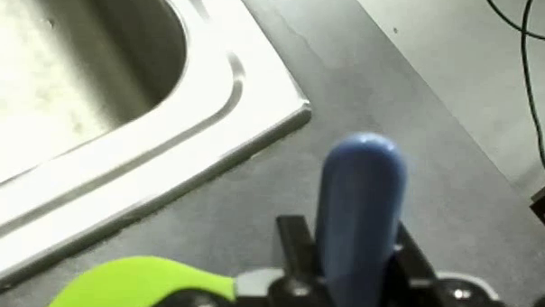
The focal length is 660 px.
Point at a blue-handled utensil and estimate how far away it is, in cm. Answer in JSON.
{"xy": [359, 214], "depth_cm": 14.7}
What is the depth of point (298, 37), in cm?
35.3
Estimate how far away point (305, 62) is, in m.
0.35
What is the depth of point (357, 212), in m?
0.15
